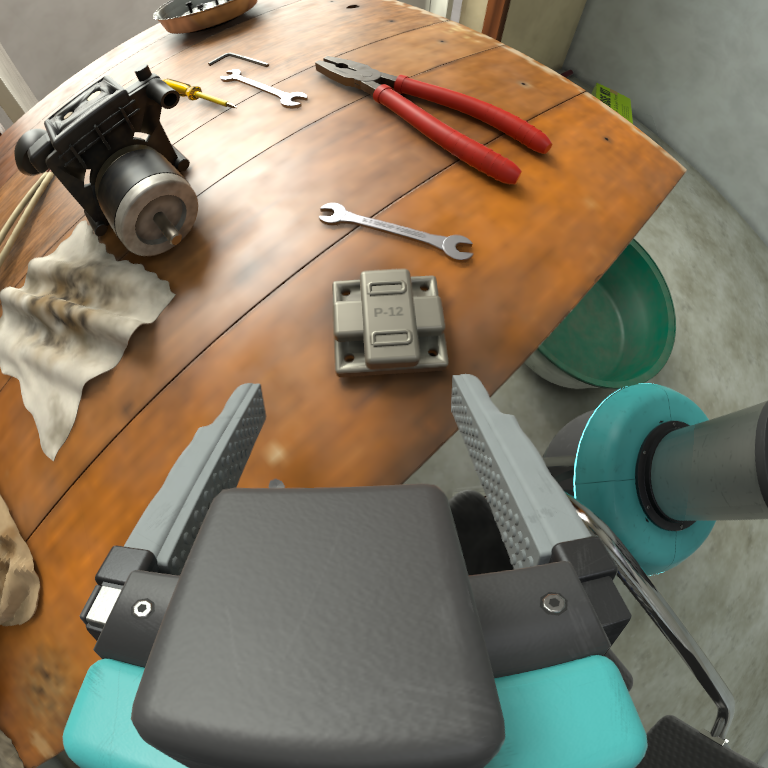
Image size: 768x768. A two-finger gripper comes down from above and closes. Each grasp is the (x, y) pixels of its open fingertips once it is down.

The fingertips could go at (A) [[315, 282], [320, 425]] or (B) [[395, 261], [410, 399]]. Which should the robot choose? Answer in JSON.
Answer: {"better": "B", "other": "slips"}

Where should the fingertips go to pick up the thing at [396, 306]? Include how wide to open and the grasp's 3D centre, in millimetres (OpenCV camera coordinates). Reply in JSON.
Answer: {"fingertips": [[313, 330], [461, 324]], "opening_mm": 79, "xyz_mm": [2, -30, 209]}

